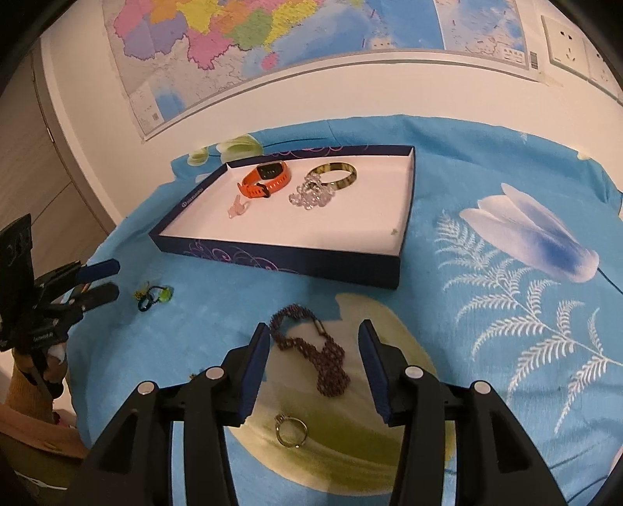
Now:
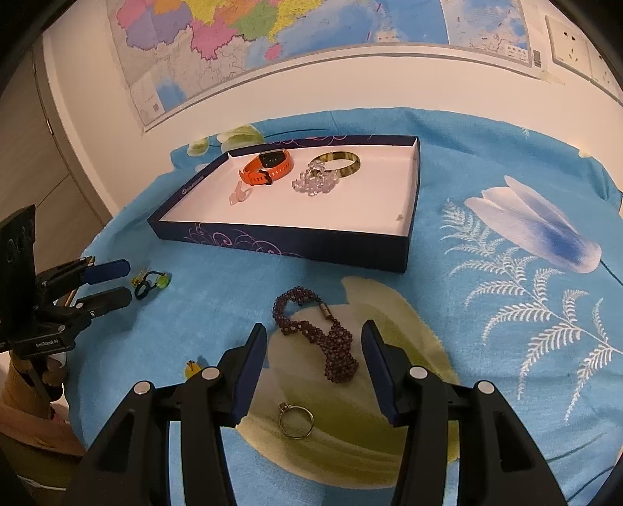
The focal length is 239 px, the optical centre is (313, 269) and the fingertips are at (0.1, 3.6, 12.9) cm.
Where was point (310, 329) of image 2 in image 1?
[304, 346]
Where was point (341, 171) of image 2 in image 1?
[337, 183]
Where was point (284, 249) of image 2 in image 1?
[280, 265]
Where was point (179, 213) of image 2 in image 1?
[179, 225]
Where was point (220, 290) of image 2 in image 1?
[220, 305]
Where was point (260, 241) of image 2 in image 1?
[258, 258]
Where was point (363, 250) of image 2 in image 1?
[356, 268]
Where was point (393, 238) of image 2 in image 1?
[384, 256]
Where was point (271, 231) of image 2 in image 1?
[268, 249]
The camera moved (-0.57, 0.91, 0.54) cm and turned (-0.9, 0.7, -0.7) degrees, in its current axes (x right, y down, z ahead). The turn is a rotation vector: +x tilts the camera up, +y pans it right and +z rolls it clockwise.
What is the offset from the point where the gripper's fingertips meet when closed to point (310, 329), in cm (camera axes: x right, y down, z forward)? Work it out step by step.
In image 1: (304, 346)
Lens distortion: small
Corrected for the turn = (304, 346) rotated by (0.9, -0.7, 0.7) degrees = (300, 342)
Disparity in y = 342 − 329 = 13 px
Pixels from centre = 342 − 269 = 73 px
Depth = (focal length × move down − pixels from centre × move ahead) ÷ disparity = (239 × 0.91 − 73 × 0.54) ÷ 13 = (217.49 − 39.42) ÷ 13 = 178.07 ÷ 13 = 13.7 cm
Right of the camera = (x − centre x) × depth ÷ focal length = (310 − 313) × 13.7 ÷ 239 = -0.2 cm
Down from the camera = (y − centre y) × depth ÷ focal length = (329 − 269) × 13.7 ÷ 239 = 3.4 cm
Offset = (right, down, depth) − fingertips = (-0.2, 3.4, 13.7) − (0.1, 3.6, 12.9) = (-0.3, -0.2, 0.8) cm
Would the fingertips close on that exact spot? maybe
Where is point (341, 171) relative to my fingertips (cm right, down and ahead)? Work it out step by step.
In image 1: (337, 183)
Lens distortion: small
Corrected for the turn = (337, 183) rotated by (0.9, -0.7, 0.7) degrees = (335, 179)
Disparity in y = 179 − 171 = 8 px, too small to triangulate
Estimated depth ≈ 24.3 cm
Right of the camera ≈ 3.1 cm
Down from the camera ≈ -10.6 cm
Offset = (right, down, depth) − fingertips = (3.1, -10.6, 24.3) − (0.1, 3.6, 12.9) = (3.0, -14.2, 11.4) cm
Would the fingertips close on that exact spot? no
